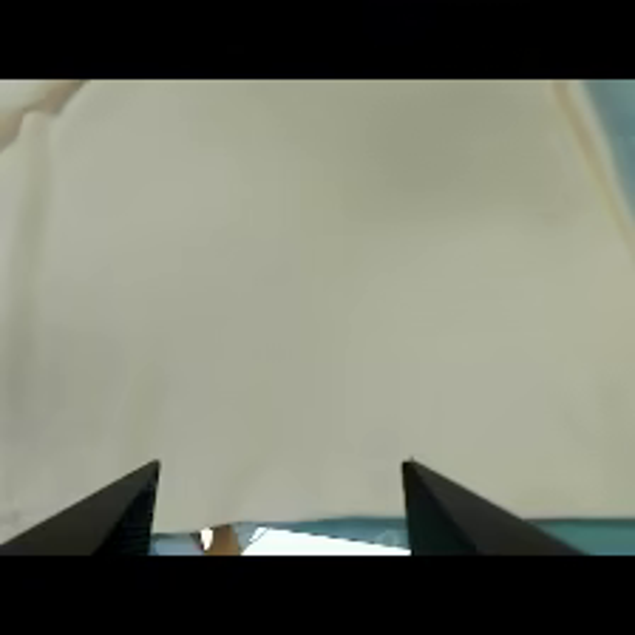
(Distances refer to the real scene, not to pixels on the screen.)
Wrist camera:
How much is the distance from the spot at pixel (452, 415) to the spot at pixel (460, 537)? Tell me briefly.
=> They're about 4.9 inches apart.
distance from camera to the spot at pixel (233, 514)? Tell me briefly.
=> Looks like 14.6 inches.
What distance separates the spot at pixel (211, 514) from the camera? Tell me briefly.
=> The spot at pixel (211, 514) sits about 15.0 inches away.
Work out which of the spot at pixel (460, 537) and the spot at pixel (452, 415) is closer to the camera. Tell me briefly.
=> The spot at pixel (460, 537), by the look of it.
In terms of distance from the camera, does the spot at pixel (341, 378) exceed the spot at pixel (559, 423)?
=> Yes.
